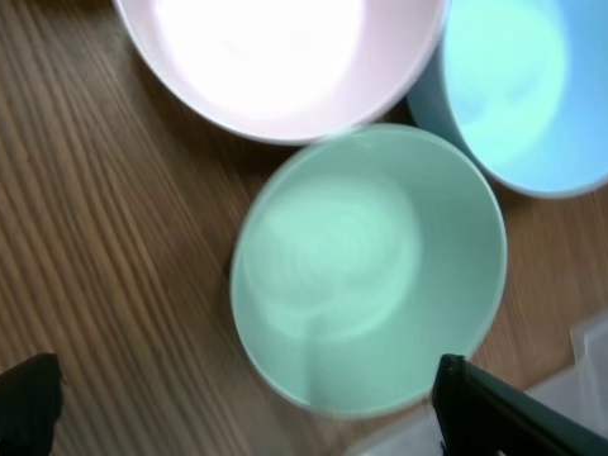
| measured depth of the small pale pink bowl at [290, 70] | 7.4 inches |
| in-plane offset from the tool axis to the small pale pink bowl | right by 0.7 inches, up by 2.2 inches |
